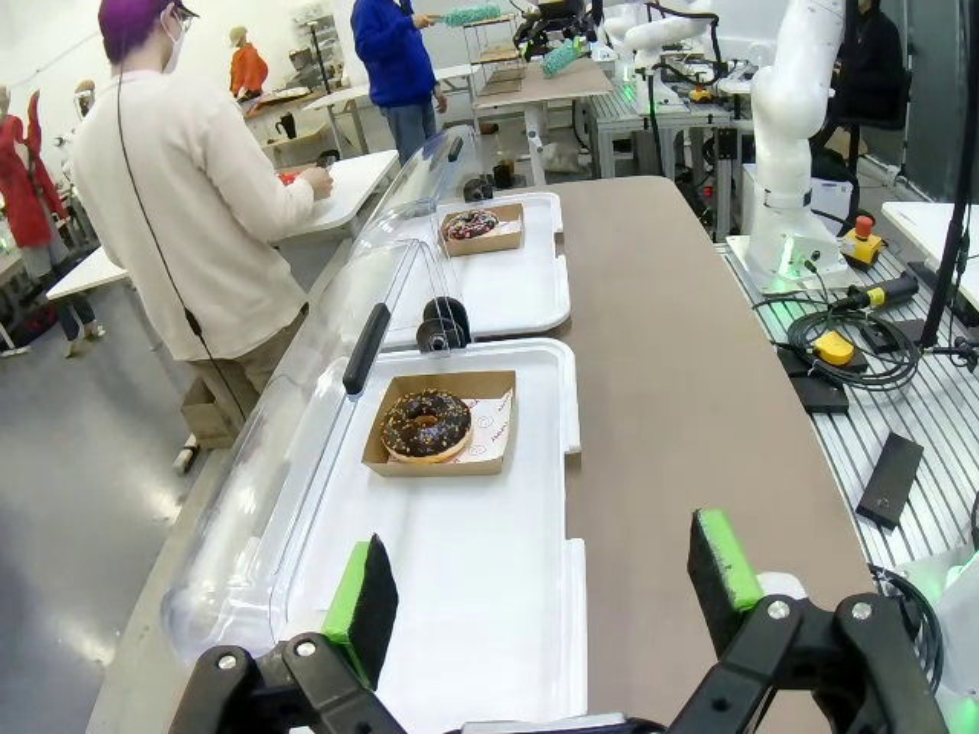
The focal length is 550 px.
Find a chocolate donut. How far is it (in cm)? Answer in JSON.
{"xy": [426, 428], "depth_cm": 55.2}
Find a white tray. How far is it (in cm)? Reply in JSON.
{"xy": [487, 643], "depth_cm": 38.9}
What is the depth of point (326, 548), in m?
0.484
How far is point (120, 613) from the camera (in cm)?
141.6
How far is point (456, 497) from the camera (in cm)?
50.9
